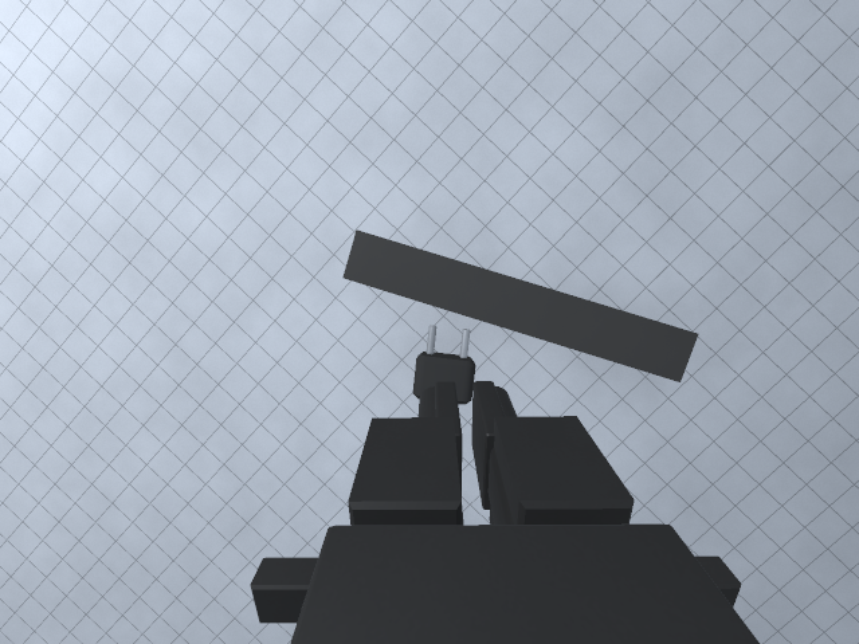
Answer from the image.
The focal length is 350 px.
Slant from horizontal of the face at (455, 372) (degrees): 1
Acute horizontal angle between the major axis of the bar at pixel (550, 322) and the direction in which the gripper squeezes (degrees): 18
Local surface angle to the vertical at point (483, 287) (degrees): 90
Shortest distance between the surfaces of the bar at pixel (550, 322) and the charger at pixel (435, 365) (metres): 0.007
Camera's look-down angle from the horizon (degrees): 85
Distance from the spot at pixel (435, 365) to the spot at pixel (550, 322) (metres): 0.067
